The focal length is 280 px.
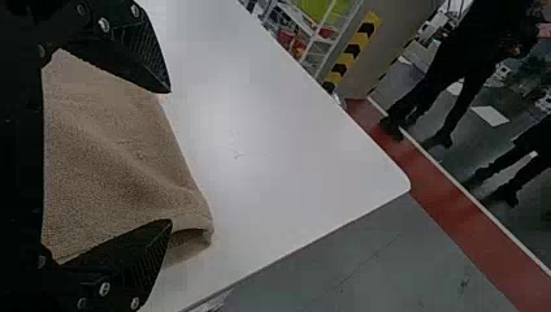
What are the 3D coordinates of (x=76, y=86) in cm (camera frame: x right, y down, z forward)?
(-22.8, -7.6, 31.3)

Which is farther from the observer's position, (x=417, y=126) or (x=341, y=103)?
(x=417, y=126)

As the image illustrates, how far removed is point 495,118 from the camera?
507.6 centimetres

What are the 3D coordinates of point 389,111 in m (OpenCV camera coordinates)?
(1.107, -0.442, 2.848)

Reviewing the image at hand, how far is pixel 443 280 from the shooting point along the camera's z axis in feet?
5.27

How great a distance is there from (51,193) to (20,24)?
0.621 ft

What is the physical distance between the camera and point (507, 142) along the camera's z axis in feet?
14.20

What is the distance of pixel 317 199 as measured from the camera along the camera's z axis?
0.38m

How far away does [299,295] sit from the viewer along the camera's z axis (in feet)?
3.80

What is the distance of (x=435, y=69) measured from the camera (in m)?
2.54

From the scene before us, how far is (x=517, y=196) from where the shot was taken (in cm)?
302.0

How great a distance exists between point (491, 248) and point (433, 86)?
143.3 centimetres

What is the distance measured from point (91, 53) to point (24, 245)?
99mm

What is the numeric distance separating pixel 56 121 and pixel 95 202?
97mm

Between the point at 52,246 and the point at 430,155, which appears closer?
the point at 52,246

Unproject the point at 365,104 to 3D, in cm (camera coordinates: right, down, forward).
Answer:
(92.6, -54.0, 303.5)

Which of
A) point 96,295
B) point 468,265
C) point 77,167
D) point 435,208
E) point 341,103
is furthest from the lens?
point 341,103

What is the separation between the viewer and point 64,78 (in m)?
0.31

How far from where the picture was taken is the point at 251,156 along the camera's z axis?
1.232 ft

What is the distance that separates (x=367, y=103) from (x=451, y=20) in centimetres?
489.2

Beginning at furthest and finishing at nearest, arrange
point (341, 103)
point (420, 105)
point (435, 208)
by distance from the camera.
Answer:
1. point (420, 105)
2. point (341, 103)
3. point (435, 208)

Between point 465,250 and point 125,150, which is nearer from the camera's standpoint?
point 125,150

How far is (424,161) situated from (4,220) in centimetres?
292.1
